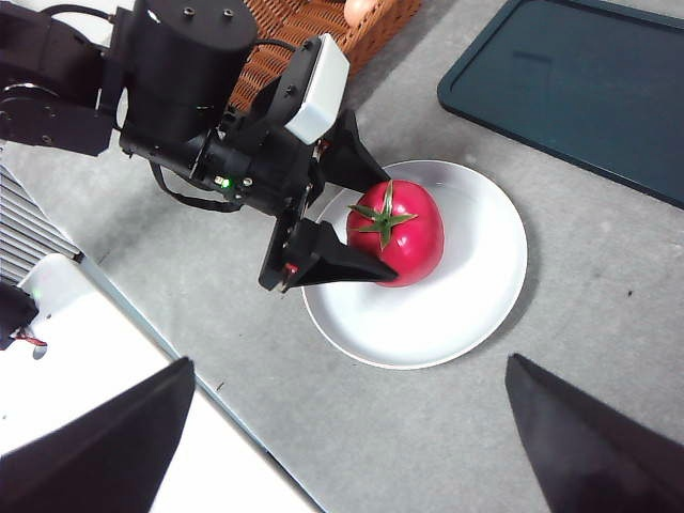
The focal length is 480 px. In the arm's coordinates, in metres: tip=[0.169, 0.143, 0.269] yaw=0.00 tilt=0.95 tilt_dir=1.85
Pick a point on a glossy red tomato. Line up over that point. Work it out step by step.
Glossy red tomato: pixel (413, 241)
Going straight down, the gripper lands at: (479, 476)
Offset right in the image: about -0.019 m
Offset up in the image: about 0.144 m
Image right, in the arm's axes = (cos(yaw), sin(yaw)) = (cos(0.00), sin(0.00)) = (1.000, 0.000)
Image up, in the arm's axes = (-sin(yaw), cos(yaw)) = (0.000, 1.000)
Move = offset right * image right + offset up * image up = -0.019 * (1.000, 0.000) + 0.144 * (0.000, 1.000) = (-0.019, 0.144) m
Target = tip + move = (0.169, 0.143) + (-0.019, 0.144) = (0.150, 0.287) m
Length of the move = sqrt((-0.019)^2 + 0.144^2) = 0.145 m
Lined up to begin with (within 0.02 m)? 0.145 >= 0.02, so no
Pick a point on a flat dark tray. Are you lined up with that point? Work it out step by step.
Flat dark tray: pixel (577, 87)
Going straight down, the gripper lands at: (479, 476)
Offset right in the image: about 0.123 m
Offset up in the image: about 0.303 m
Image right, in the arm's axes = (cos(yaw), sin(yaw)) = (cos(0.00), sin(0.00)) = (1.000, 0.000)
Image up, in the arm's axes = (-sin(yaw), cos(yaw)) = (0.000, 1.000)
Move = offset right * image right + offset up * image up = 0.123 * (1.000, 0.000) + 0.303 * (0.000, 1.000) = (0.123, 0.303) m
Target = tip + move = (0.169, 0.143) + (0.123, 0.303) = (0.292, 0.446) m
Length of the move = sqrt(0.123^2 + 0.303^2) = 0.327 m
Lined up (within 0.02 m)? 0.327 >= 0.02, so no
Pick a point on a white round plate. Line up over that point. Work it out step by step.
White round plate: pixel (481, 278)
Going straight down, the gripper lands at: (479, 476)
Offset right in the image: about 0.020 m
Offset up in the image: about 0.139 m
Image right, in the arm's axes = (cos(yaw), sin(yaw)) = (cos(0.00), sin(0.00)) = (1.000, 0.000)
Image up, in the arm's axes = (-sin(yaw), cos(yaw)) = (0.000, 1.000)
Move = offset right * image right + offset up * image up = 0.020 * (1.000, 0.000) + 0.139 * (0.000, 1.000) = (0.020, 0.139) m
Target = tip + move = (0.169, 0.143) + (0.020, 0.139) = (0.189, 0.282) m
Length of the move = sqrt(0.020^2 + 0.139^2) = 0.140 m
Lined up to begin with (within 0.02 m)? 0.140 >= 0.02, so no
